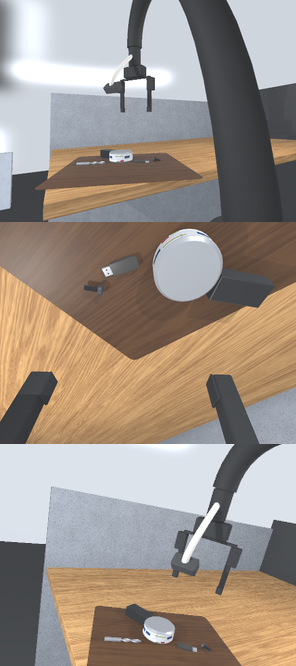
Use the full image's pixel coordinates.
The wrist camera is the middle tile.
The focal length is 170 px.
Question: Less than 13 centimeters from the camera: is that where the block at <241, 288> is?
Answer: Nope.

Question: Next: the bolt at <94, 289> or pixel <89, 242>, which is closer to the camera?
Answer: Pixel <89, 242>.

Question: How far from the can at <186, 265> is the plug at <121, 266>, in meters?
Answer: About 0.086 meters.

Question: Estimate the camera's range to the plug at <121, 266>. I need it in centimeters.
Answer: About 23.0 centimeters.

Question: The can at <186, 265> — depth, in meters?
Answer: About 0.203 meters.

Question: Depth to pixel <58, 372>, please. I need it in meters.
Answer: About 0.419 meters.

